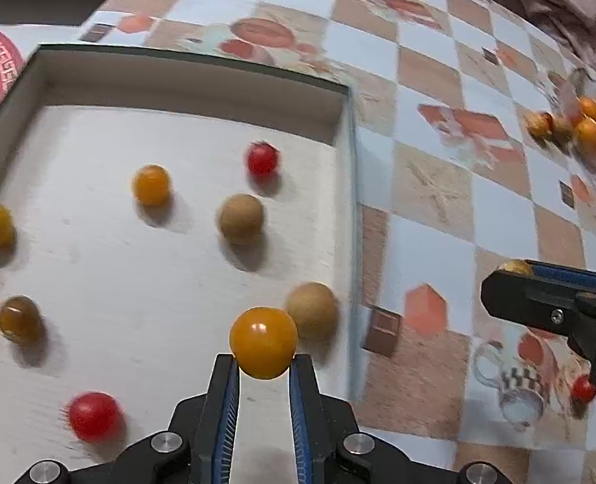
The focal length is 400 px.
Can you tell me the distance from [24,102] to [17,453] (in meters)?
0.206

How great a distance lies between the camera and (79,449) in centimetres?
14.3

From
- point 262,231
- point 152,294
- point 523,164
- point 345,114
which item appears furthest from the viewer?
point 523,164

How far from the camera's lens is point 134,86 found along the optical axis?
234 mm

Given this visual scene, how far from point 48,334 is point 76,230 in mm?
58

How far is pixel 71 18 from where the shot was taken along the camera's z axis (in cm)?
98.3

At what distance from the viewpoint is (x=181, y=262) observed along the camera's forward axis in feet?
0.639

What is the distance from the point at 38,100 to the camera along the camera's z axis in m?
0.215

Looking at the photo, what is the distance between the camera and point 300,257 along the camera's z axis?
0.703 ft

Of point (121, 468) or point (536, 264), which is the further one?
point (536, 264)

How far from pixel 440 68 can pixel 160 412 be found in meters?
0.356

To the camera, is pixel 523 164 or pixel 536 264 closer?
pixel 536 264

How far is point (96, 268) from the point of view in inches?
7.16

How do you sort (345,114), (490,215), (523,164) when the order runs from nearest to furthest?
(345,114)
(490,215)
(523,164)

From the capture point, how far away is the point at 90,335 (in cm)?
16.7

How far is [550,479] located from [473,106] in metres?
0.306

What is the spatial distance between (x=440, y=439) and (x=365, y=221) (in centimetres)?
13.5

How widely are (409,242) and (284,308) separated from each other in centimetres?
9.2

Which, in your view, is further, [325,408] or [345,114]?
[345,114]

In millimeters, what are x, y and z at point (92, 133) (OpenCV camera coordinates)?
(-125, -68, 215)

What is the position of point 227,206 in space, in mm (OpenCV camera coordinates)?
(-34, -17, 193)

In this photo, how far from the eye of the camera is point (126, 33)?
0.863 feet

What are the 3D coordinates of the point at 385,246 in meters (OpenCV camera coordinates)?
(0.052, 0.003, 0.234)
